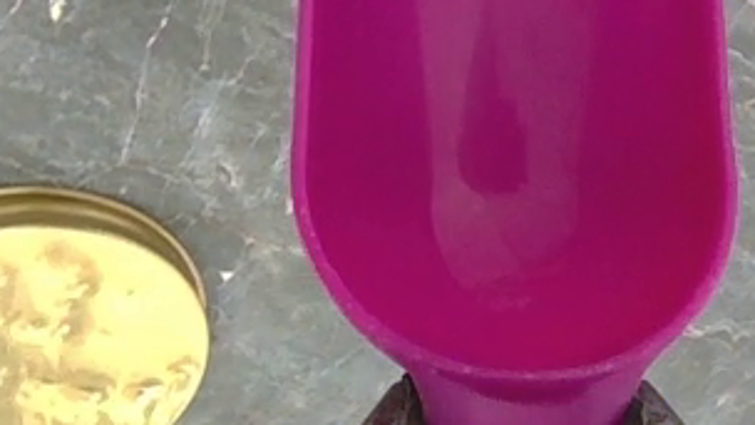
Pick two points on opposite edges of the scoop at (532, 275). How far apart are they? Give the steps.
Actual size ≈ 5.0 cm
Endpoints: (321, 275), (718, 275)
Apparent size = 718 - 321 = 397 px
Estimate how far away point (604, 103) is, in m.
0.152
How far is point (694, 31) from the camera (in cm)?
15.1
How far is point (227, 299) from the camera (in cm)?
26.8
